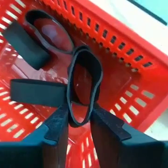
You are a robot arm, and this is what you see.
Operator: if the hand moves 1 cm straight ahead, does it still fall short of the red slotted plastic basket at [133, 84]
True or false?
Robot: True
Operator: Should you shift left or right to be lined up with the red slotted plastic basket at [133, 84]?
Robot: Right
